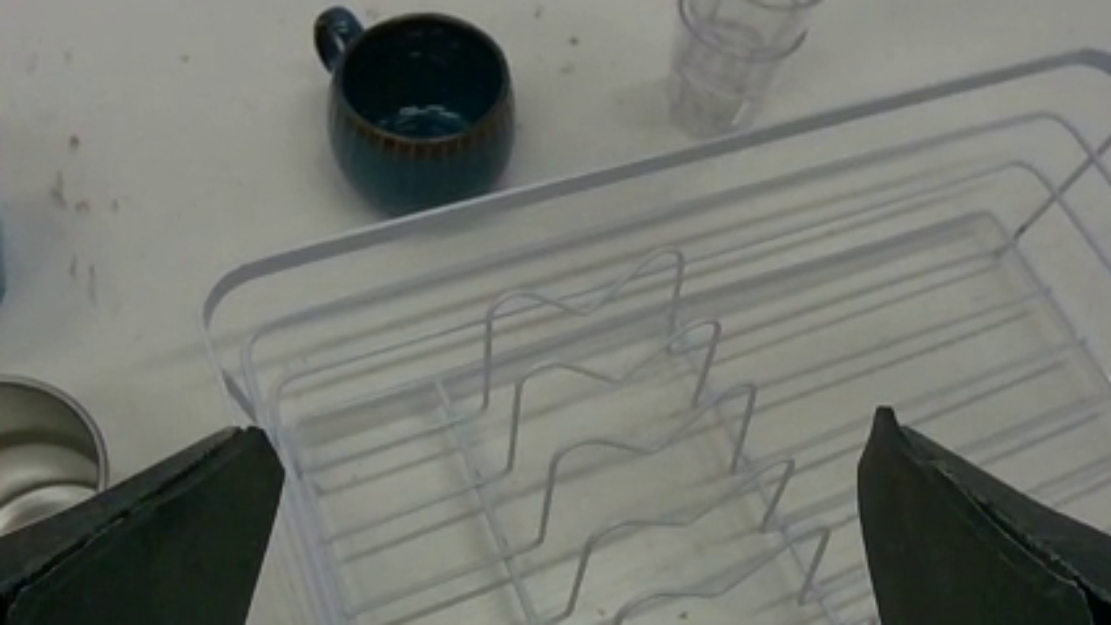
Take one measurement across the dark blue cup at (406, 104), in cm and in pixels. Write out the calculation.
True size ≈ 8.2 cm
Edge pixels: (329, 117), (510, 87)
Size in the image = √((510 - 329)² + (117 - 87)²) = 183 px
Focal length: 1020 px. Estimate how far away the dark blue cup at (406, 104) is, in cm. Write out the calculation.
Distance from the camera = focal length × true size / size in the image = 1020 × 8.2 / 183 = 45.7 cm
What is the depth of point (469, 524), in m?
0.41
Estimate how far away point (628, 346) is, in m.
0.47
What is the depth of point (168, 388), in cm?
41.9
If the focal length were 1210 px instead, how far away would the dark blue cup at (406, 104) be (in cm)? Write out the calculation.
Distance from the camera = focal length × true size / size in the image = 1210 × 8.2 / 183 = 54.2 cm
